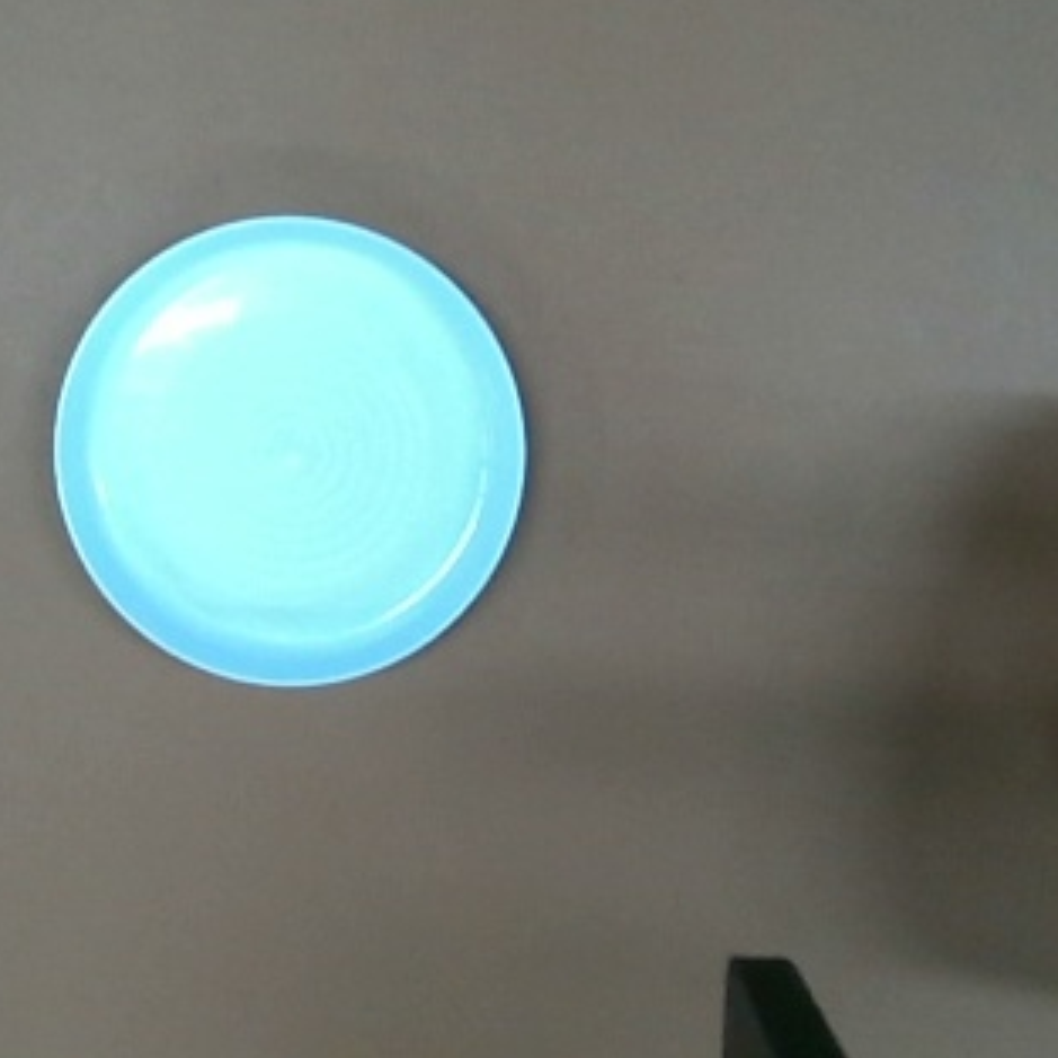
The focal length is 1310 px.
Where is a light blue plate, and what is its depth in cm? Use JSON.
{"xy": [292, 444], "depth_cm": 53.2}
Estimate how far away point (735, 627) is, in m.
0.55
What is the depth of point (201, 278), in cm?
51.7
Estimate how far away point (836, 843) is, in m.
0.57
